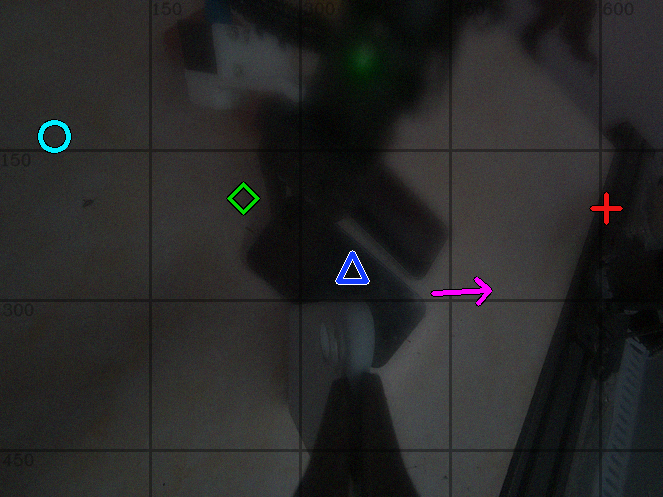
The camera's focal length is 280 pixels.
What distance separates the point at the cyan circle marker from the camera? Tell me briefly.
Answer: 22.4 cm from the camera.
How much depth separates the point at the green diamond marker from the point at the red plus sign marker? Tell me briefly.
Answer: Around 13.1 cm deeper.
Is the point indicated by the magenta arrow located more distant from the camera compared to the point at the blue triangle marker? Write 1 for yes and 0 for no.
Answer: 1
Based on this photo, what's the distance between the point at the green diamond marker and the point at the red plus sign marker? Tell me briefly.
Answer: 50.1 cm or so.
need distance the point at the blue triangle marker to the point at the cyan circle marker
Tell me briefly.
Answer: Roughly 25.2 cm in a straight line.
